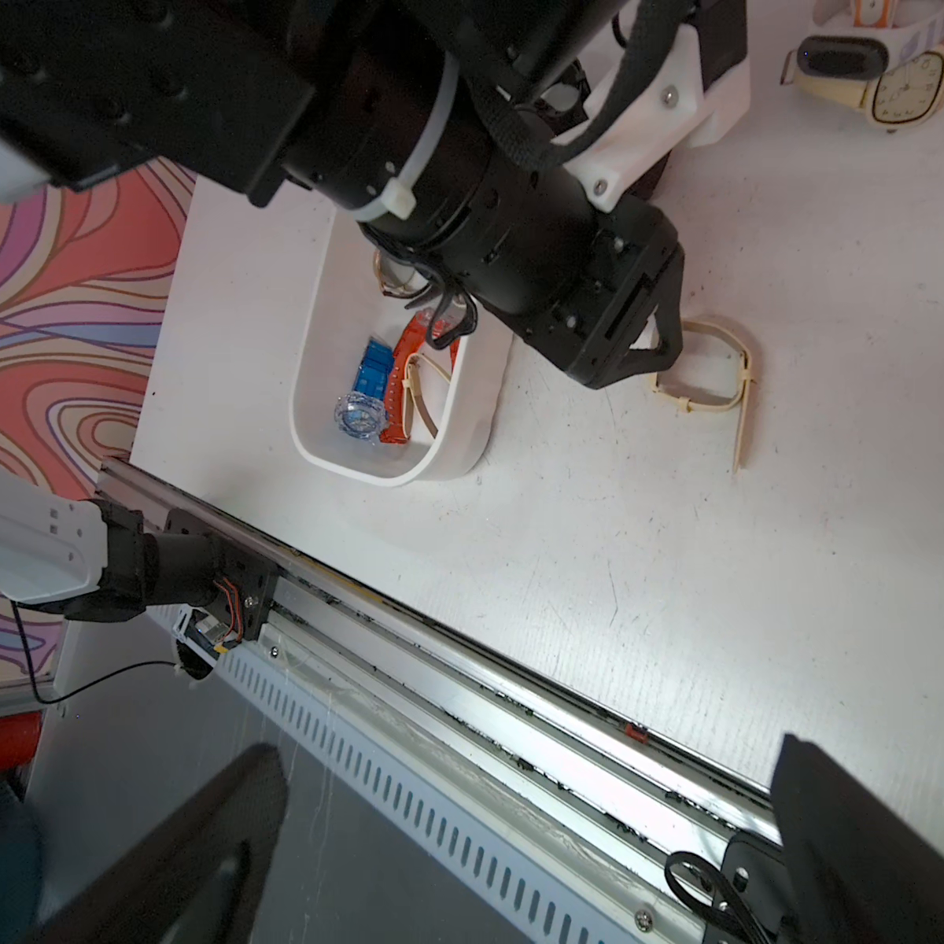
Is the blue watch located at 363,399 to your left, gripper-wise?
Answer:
yep
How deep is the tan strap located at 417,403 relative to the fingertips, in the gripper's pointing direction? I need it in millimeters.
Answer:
Roughly 323 mm.
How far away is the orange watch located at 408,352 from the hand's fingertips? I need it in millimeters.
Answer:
Estimated at 366 mm.
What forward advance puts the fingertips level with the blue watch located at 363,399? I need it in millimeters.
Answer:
About 314 mm.
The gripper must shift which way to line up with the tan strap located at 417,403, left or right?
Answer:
Left, as far as I can tell.
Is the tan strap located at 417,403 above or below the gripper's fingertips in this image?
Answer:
In the image, the tan strap located at 417,403 is above the gripper's fingertips.
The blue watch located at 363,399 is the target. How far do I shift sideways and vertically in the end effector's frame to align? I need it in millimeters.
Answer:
It's 136 mm left and 45 mm down in the gripper's frame.
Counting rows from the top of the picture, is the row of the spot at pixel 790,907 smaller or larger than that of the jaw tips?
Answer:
The row number is larger for the spot at pixel 790,907.
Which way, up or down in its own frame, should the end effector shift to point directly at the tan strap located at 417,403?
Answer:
In the tool frame, the vertical direction toward the tan strap located at 417,403 is down.
